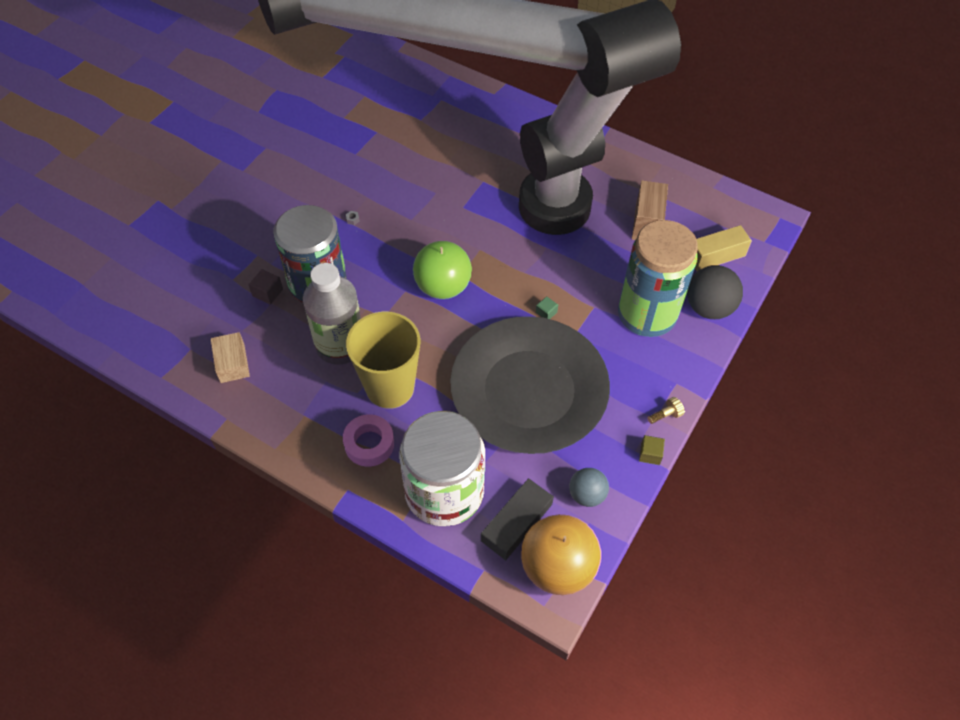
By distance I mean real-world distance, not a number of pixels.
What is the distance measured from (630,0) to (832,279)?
106.0cm

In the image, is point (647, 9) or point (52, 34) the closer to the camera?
point (647, 9)

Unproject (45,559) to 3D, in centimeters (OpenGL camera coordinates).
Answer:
(-91.4, -42.0, -195.6)

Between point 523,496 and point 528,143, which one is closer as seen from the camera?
point 523,496

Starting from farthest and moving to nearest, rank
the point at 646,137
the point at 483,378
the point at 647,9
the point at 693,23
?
the point at 693,23 → the point at 646,137 → the point at 483,378 → the point at 647,9

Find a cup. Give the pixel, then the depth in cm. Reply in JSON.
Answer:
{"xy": [385, 352], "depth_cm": 108.6}

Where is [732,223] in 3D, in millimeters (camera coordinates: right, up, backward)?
(336, 182, -1238)

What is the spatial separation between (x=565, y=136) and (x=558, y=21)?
0.17 m

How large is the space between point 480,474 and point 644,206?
44.8 centimetres

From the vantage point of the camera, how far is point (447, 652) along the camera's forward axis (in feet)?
6.11

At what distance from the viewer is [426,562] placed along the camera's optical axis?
0.99 meters

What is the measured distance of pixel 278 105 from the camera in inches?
53.09

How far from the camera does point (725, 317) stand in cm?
115.7

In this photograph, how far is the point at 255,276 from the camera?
45.26 inches

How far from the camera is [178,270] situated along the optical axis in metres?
1.19

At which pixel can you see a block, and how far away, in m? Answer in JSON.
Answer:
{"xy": [652, 450], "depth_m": 1.032}

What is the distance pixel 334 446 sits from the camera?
1058mm

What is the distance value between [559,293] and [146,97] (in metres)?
0.68

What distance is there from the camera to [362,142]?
1311 mm
